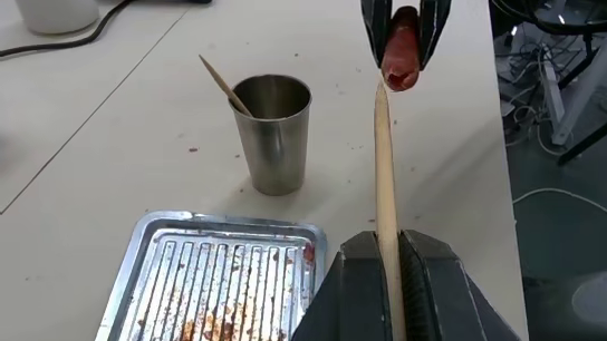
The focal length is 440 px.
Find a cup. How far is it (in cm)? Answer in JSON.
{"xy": [273, 133], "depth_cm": 31.4}
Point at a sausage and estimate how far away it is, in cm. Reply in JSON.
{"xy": [402, 55], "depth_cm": 17.4}
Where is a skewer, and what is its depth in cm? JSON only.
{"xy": [387, 205], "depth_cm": 10.2}
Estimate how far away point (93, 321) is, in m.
0.275
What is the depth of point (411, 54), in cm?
17.5
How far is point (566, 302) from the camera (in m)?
0.447
